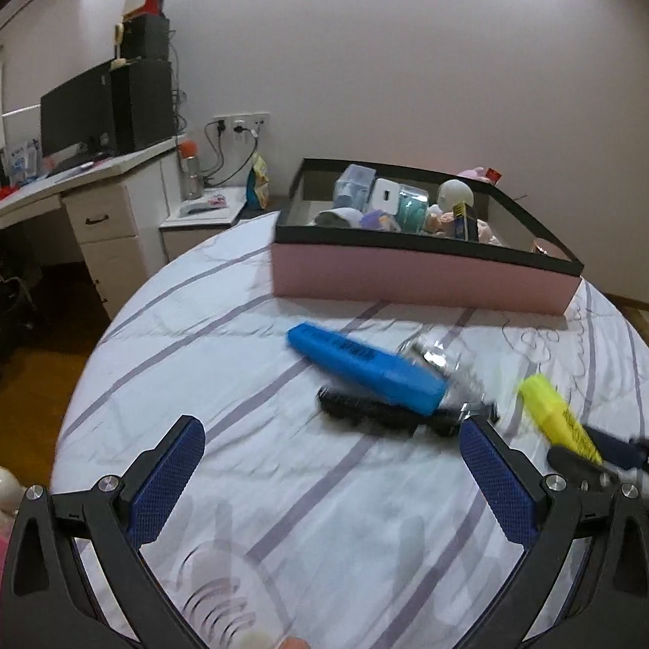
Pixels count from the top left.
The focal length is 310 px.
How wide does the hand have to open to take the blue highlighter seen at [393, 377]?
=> 0.9 in
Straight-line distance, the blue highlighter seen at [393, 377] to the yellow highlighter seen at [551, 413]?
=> 4.2 in
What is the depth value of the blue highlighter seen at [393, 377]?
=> 5.8 in
